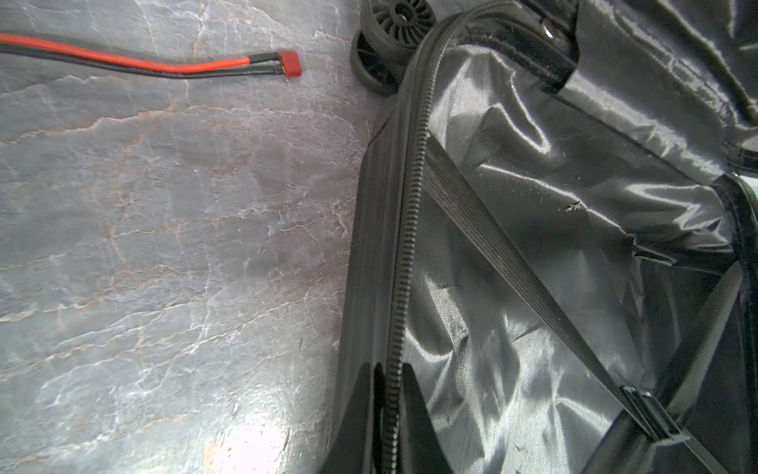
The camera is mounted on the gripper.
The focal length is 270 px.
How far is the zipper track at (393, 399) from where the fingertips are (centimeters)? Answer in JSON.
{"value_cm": 2.6}

